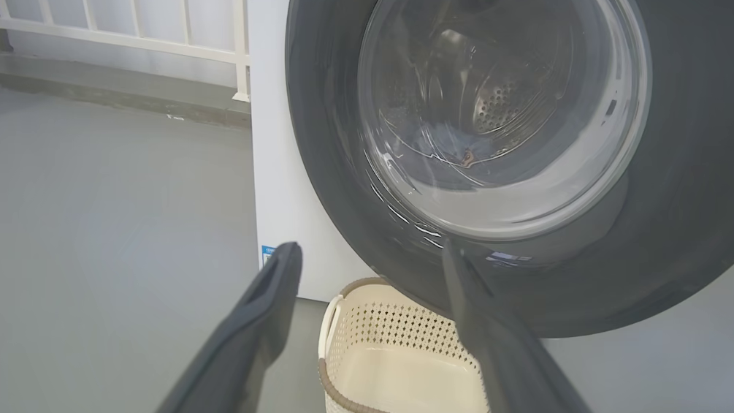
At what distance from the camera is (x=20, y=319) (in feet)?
1.94

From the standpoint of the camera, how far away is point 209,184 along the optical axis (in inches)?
38.14

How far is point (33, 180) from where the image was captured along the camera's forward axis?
89.0 cm

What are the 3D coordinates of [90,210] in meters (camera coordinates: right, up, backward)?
(-0.635, -0.009, -0.830)

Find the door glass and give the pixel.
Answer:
(499, 85)

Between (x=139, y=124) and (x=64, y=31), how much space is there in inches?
19.75

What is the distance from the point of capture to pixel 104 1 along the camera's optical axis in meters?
1.19

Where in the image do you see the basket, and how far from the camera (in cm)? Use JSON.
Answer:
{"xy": [403, 370], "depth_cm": 61.0}

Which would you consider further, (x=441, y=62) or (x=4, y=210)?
(x=4, y=210)

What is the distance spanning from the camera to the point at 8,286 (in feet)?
2.10

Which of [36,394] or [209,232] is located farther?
[209,232]

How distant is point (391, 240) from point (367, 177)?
0.09 m

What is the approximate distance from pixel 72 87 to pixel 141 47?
0.881 feet

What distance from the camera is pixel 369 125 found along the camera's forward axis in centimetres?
47.9

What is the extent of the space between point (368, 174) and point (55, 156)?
39.09 inches

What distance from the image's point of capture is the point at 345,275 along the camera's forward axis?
0.63 metres

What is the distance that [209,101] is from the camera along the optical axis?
1.23 m

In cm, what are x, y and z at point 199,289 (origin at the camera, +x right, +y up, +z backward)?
(-31.5, -15.6, -69.3)
